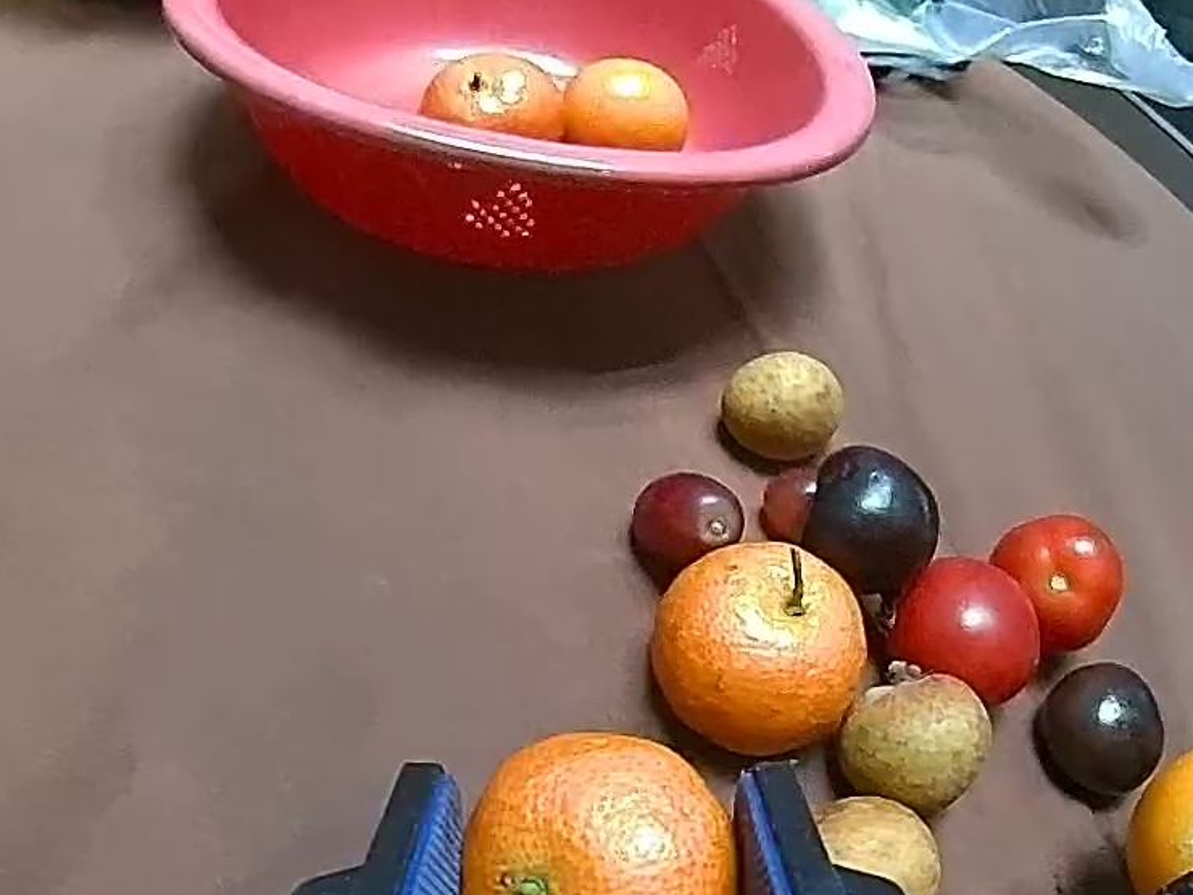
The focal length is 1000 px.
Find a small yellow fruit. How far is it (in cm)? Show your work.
Pixel: (782, 399)
Edge pixels: (721, 407), (843, 407)
Span in the image = 843 − 721 = 122 px
Real span ≈ 2.8 cm
Depth = focal length × real span ÷ span in the image = 1000 × 2.8 ÷ 122 = 23.0 cm
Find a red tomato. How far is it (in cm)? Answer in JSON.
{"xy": [1069, 566], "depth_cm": 19.9}
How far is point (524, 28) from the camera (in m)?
0.318
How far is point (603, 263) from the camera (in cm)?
24.5
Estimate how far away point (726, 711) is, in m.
0.169
